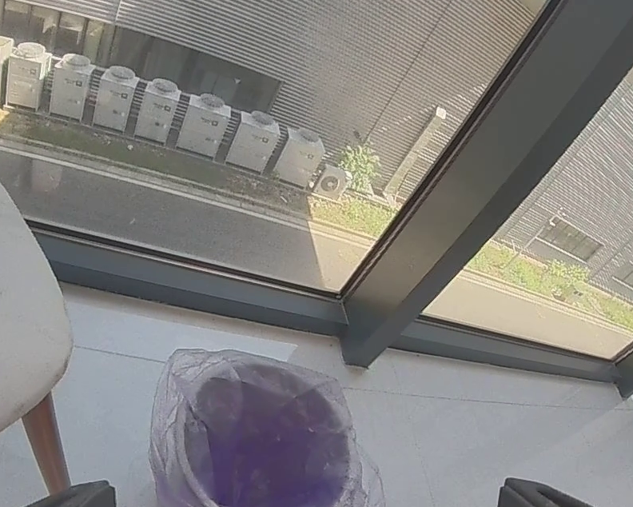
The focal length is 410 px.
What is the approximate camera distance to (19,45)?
508 millimetres

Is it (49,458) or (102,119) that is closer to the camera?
(49,458)

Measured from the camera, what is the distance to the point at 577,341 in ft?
4.271

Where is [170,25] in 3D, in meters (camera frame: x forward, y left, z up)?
(0.539, 0.204, 0.331)

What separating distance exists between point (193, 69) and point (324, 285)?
0.515 metres

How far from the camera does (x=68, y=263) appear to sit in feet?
2.223

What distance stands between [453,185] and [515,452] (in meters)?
0.711

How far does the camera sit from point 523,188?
23.04 inches

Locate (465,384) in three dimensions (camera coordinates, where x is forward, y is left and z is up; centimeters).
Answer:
(103.5, -39.7, -33.9)

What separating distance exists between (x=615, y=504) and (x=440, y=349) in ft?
2.491

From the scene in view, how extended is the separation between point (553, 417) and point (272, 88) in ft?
3.900

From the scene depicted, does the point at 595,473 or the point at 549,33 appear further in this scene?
the point at 595,473

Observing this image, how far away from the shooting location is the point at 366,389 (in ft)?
2.871

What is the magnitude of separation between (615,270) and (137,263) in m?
1.245

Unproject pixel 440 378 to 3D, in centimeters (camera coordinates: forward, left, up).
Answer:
(100.4, -31.7, -31.2)

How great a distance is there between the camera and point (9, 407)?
0.546ft

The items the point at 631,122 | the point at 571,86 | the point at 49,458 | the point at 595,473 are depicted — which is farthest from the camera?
the point at 595,473

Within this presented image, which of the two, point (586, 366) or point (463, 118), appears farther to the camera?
point (586, 366)

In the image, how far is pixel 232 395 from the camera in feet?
1.487

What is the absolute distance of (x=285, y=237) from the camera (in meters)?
0.800

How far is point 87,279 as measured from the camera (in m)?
0.695

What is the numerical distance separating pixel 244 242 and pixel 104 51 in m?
0.415

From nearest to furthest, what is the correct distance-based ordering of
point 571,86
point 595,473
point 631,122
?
point 571,86
point 631,122
point 595,473
